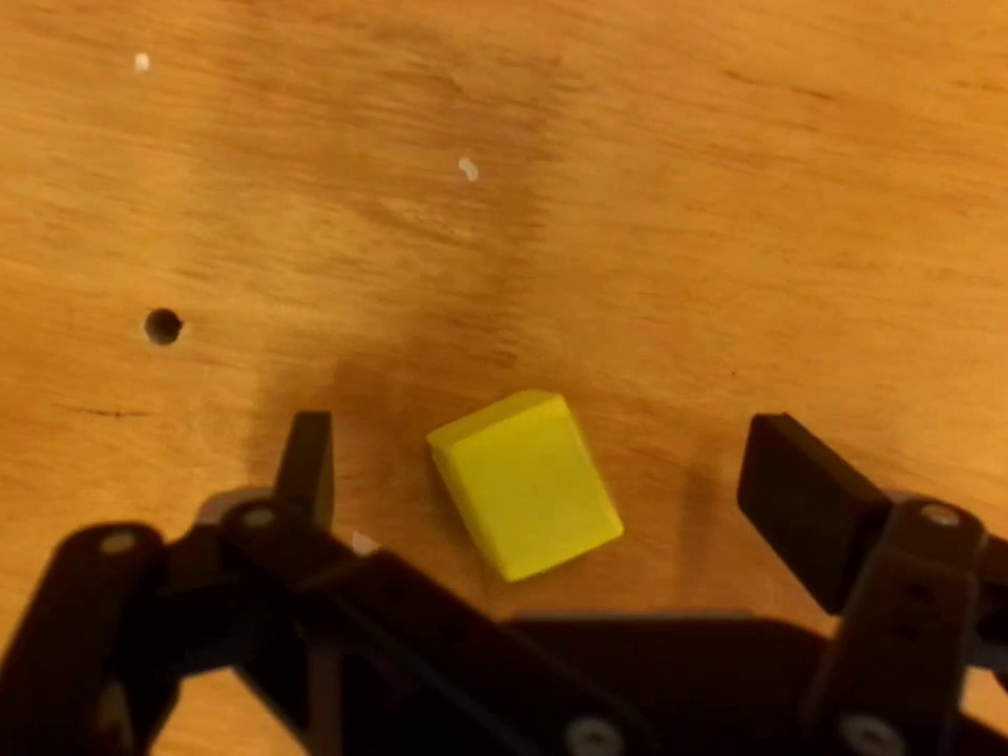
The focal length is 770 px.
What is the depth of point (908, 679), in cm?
7.5
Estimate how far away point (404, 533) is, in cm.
19.2
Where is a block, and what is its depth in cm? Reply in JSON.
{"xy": [529, 488], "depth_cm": 16.7}
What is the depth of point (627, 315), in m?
0.18
